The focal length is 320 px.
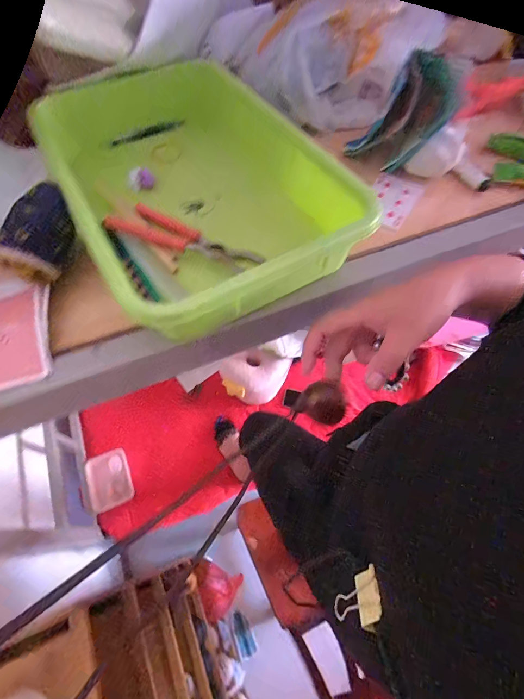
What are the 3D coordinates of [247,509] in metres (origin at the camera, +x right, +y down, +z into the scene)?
(-0.049, 0.544, 1.101)

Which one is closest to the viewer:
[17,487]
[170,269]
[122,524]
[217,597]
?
[170,269]

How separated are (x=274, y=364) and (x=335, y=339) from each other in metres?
0.80

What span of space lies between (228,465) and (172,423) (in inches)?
9.41

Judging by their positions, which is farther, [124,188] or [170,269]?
[124,188]

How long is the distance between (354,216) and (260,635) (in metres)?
1.54

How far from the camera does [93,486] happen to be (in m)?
1.01

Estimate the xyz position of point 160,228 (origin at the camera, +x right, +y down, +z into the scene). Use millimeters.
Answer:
(-110, -131, 348)

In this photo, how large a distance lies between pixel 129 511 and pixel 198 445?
287 millimetres

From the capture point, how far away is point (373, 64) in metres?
0.41

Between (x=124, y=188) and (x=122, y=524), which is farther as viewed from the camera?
(x=122, y=524)

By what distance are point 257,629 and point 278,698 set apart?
202 millimetres

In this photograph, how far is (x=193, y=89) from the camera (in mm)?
433

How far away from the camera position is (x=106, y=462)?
103.0 centimetres

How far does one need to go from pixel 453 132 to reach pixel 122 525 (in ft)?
4.00

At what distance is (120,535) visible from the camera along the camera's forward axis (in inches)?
39.45

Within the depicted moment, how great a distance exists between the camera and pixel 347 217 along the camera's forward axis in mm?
335

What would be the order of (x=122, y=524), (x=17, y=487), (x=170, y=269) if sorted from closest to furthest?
(x=170, y=269) → (x=17, y=487) → (x=122, y=524)

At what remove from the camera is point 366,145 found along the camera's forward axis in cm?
39.6

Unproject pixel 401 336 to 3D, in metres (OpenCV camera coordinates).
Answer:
(0.143, -0.014, 0.332)

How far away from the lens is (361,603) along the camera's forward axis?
0.22 m

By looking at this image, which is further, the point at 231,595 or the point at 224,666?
the point at 231,595

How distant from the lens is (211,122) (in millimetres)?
415
